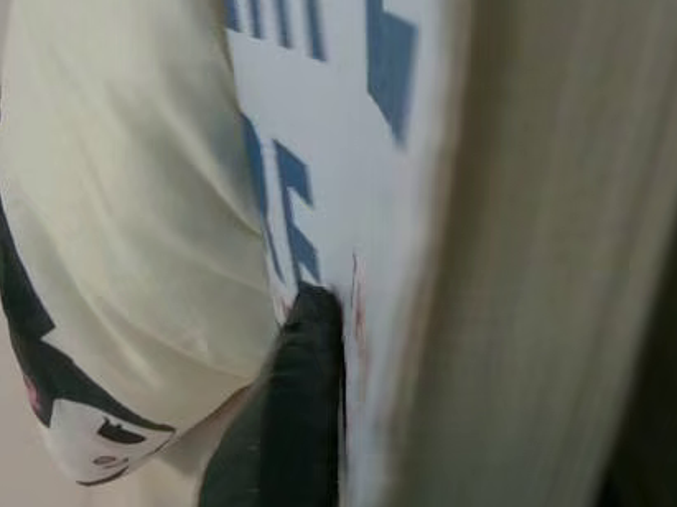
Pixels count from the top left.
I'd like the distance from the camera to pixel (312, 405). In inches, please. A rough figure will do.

3 inches

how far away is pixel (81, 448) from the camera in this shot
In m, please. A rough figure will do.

0.28 meters

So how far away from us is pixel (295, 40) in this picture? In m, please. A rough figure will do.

0.10 meters

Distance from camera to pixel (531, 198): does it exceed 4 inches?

No

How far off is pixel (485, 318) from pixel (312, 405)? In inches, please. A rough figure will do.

1 inch

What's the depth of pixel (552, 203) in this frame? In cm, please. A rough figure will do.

6 centimeters

